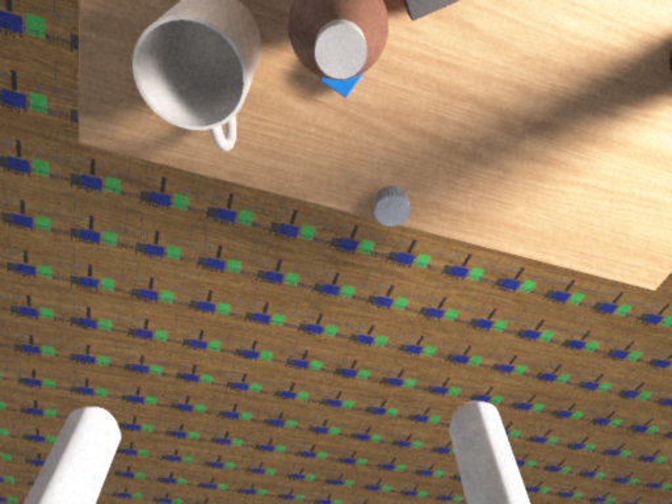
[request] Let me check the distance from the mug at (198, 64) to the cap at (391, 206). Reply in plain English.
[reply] The mug at (198, 64) and the cap at (391, 206) are 0.8 ft apart.
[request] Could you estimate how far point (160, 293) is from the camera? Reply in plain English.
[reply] Point (160, 293) has a depth from the camera of 5.7 ft.
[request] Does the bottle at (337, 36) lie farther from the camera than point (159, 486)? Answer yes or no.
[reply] No
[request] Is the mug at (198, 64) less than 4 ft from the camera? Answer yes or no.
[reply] Yes
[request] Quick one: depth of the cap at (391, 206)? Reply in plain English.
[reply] The scene depth at the cap at (391, 206) is 1.8 ft.
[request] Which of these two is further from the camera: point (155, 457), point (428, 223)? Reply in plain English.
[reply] Seen from the camera, of point (155, 457) and point (428, 223) the further one is point (155, 457).
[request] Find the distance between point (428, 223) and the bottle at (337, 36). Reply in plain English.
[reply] The real-world distance between point (428, 223) and the bottle at (337, 36) is approximately 1.1 ft.
